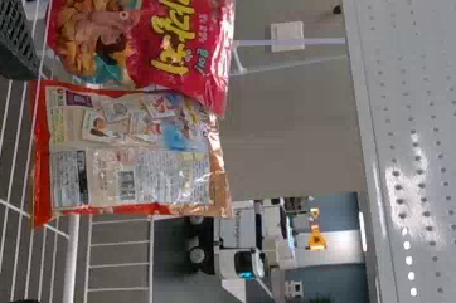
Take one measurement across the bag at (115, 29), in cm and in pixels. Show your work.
Physical size ≈ 21.4 cm
Edge pixels: (51, 16), (229, 53)
Size in the image = sqrt((229 - 51)^2 + (53 - 16)^2) = 182 px
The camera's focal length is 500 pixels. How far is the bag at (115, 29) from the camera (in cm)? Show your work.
Depth = focal length * physical size / size in the image = 500 * 21.4 / 182 = 58.8 cm
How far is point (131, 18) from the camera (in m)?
0.553
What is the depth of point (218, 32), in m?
0.602
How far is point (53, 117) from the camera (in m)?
0.523
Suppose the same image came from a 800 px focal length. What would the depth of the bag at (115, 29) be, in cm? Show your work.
Depth = focal length * physical size / size in the image = 800 * 21.4 / 182 = 94.1 cm
